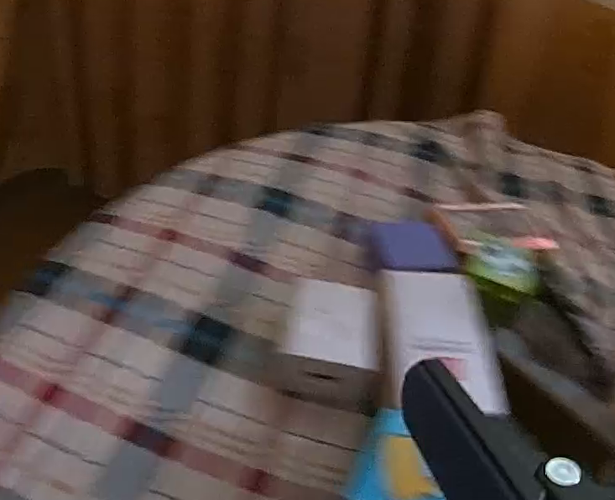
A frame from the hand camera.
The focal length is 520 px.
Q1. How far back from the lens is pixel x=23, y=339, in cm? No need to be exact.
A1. 18 centimetres

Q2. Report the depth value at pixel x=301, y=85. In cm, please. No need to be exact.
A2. 72 centimetres

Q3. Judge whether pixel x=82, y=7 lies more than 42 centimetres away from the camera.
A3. yes

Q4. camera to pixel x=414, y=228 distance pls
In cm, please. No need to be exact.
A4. 27 centimetres

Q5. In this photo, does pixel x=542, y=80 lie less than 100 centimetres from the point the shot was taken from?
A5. yes

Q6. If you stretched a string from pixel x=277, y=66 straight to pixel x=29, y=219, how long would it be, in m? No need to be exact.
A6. 0.78 metres

